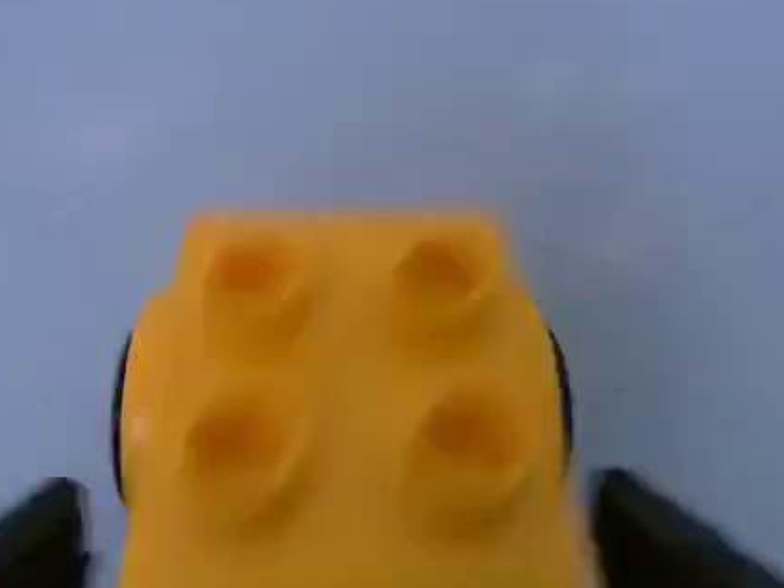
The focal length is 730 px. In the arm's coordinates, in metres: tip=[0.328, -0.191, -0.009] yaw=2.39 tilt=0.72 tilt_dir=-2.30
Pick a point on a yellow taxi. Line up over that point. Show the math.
Yellow taxi: at (337, 409)
Where the gripper would land: (340, 514)
Offset right in the picture ≈ 0.000 m
Offset up in the picture ≈ 0.012 m
Picture right, in the arm's axes = (cos(yaw), sin(yaw)) = (cos(2.39), sin(2.39)) = (-0.731, 0.683)
Picture up, in the arm's axes = (-sin(yaw), cos(yaw)) = (-0.683, -0.731)
Move = offset right × picture right + offset up × picture up = 0.000 × (-0.731, 0.683) + 0.012 × (-0.683, -0.731) = (-0.008, -0.009) m
Goal = tip + move = (0.328, -0.191) + (-0.008, -0.009) = (0.320, -0.200) m
Length of the move = √((-0.008)² + (-0.009)²) = 0.012 m
Lined up already (within 0.02 m)? 0.012 < 0.02, so yes
